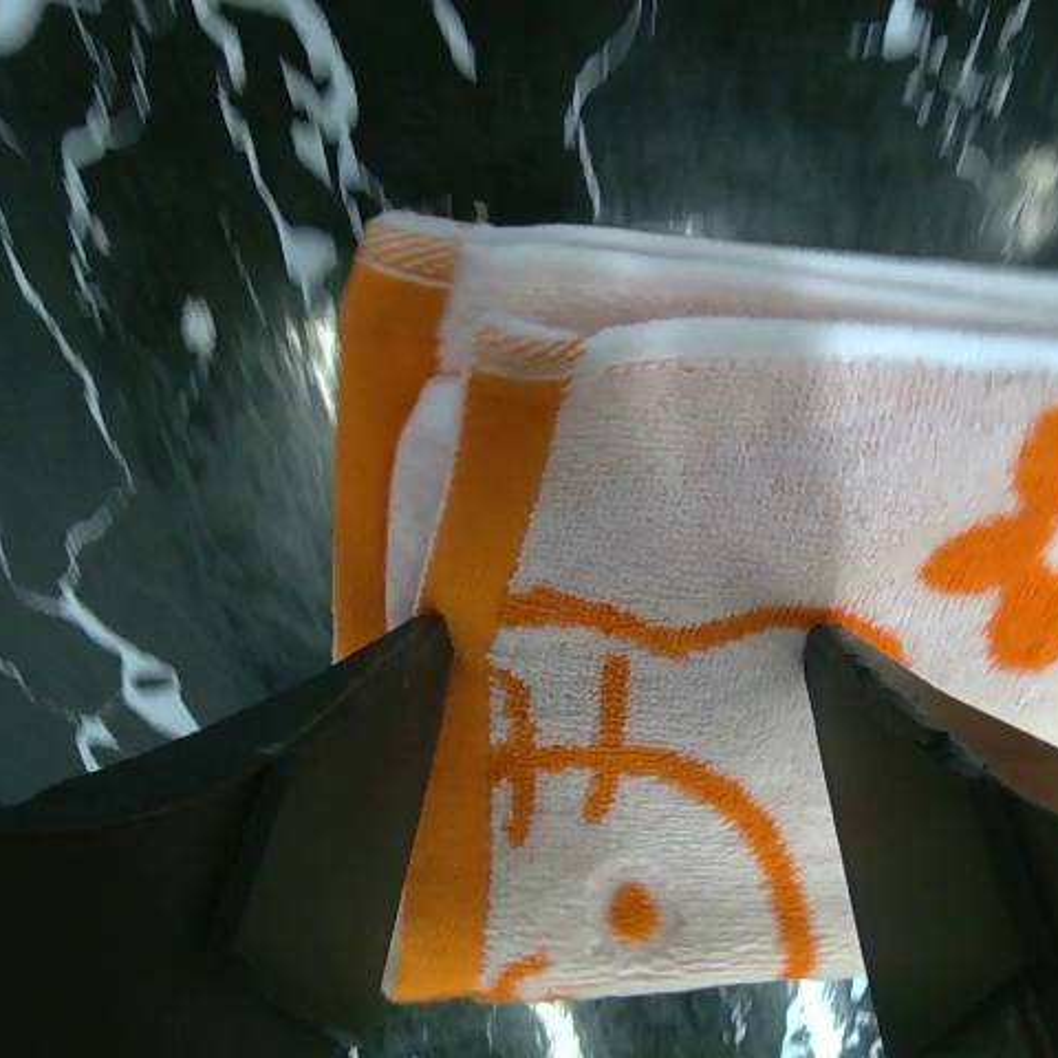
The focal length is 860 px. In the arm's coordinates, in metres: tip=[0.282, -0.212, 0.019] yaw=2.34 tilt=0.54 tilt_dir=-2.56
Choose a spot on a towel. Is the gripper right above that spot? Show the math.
Towel: pixel (642, 457)
Spot straight below the gripper: (622, 648)
Offset right in the image ≈ 0.002 m
Offset up in the image ≈ 0.036 m
Image right, in the arm's axes = (cos(yaw), sin(yaw)) = (cos(2.34), sin(2.34)) = (-0.696, 0.718)
Image up, in the arm's axes = (-sin(yaw), cos(yaw)) = (-0.718, -0.696)
Move = offset right × image right + offset up × image up = 0.002 × (-0.696, 0.718) + 0.036 × (-0.718, -0.696) = (-0.027, -0.024) m
Goal = tip + move = (0.282, -0.212) + (-0.027, -0.024) = (0.255, -0.236) m
Length of the move = √((-0.027)² + (-0.024)²) = 0.036 m
Lined up (within 0.02 m)? 0.036 ≥ 0.02, so no
